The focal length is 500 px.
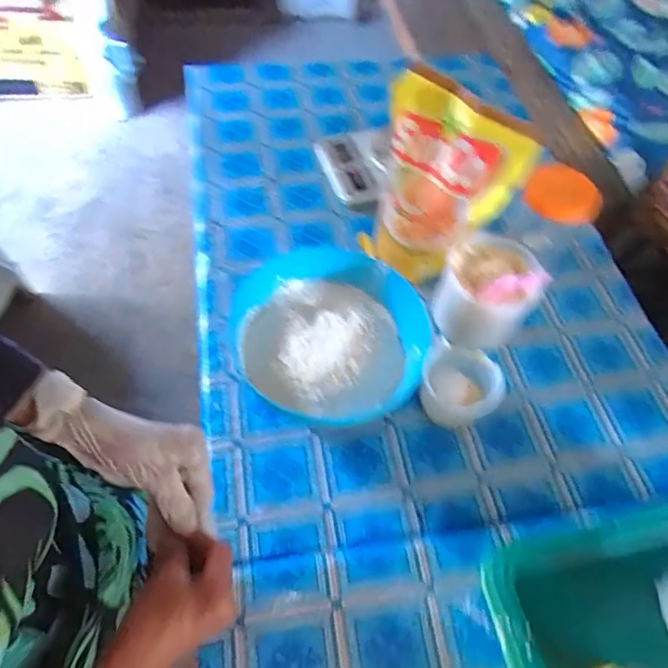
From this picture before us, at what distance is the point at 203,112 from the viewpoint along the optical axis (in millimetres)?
1039

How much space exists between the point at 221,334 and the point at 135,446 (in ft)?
0.994

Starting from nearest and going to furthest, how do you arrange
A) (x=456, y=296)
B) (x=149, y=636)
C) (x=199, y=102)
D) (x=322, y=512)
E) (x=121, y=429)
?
(x=149, y=636), (x=121, y=429), (x=322, y=512), (x=456, y=296), (x=199, y=102)

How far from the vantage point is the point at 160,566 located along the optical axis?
0.401 m

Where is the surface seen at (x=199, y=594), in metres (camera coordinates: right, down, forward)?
(-0.104, 0.202, 0.386)

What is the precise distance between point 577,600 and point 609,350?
0.375 meters

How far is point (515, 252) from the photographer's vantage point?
698 millimetres

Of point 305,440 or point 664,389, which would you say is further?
point 664,389

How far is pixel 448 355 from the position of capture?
0.659 m

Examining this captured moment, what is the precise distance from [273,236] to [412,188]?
0.252m

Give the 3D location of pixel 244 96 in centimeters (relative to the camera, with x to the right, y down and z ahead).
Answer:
(-17.4, -45.8, 96.2)

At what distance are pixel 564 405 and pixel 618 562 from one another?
0.747ft

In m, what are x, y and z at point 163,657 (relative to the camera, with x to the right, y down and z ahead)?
(-0.124, 0.235, 0.362)

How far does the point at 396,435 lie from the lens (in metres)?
0.655

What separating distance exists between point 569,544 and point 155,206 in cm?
184.6

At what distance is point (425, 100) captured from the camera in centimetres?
66.9

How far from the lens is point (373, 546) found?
56.2 cm

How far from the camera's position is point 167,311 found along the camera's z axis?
158.4 centimetres

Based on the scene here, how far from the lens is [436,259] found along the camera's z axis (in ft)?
2.506

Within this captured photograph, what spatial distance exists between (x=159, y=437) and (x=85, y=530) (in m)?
0.101

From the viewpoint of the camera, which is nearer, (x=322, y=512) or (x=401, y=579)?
(x=401, y=579)

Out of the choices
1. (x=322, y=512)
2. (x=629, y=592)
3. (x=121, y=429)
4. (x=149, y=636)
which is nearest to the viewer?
(x=149, y=636)
